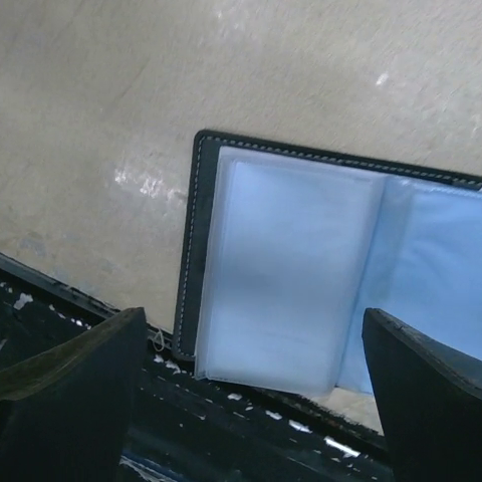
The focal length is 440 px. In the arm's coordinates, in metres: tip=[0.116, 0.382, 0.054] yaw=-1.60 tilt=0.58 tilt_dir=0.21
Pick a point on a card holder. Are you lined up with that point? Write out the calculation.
Card holder: pixel (327, 233)
Where the gripper would land: (267, 290)
Error right in the picture ≈ 0.024 m
Error up in the picture ≈ 0.025 m
Picture right, in the arm's axes = (cos(yaw), sin(yaw)) = (cos(-1.60), sin(-1.60)) = (-0.029, -1.000)
Picture up, in the arm's axes = (-sin(yaw), cos(yaw)) = (1.000, -0.029)
Move = error right * picture right + error up * picture up = 0.024 * (-0.029, -1.000) + 0.025 * (1.000, -0.029) = (0.024, -0.025) m
Target = tip + move = (0.116, 0.382) + (0.024, -0.025) = (0.140, 0.357) m
Distance to move = sqrt(0.024^2 + (-0.025)^2) = 0.035 m
Lined up (within 0.02 m)? 0.035 >= 0.02, so no
